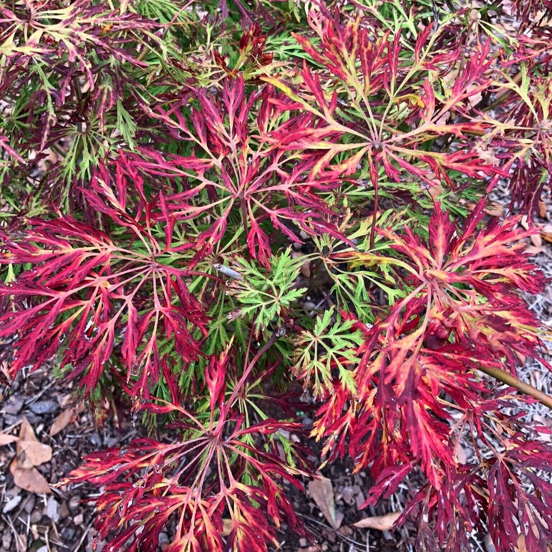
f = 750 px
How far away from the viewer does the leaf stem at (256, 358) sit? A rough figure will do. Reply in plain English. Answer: In this image, the depth of the leaf stem at (256, 358) is roughly 0.41 meters.
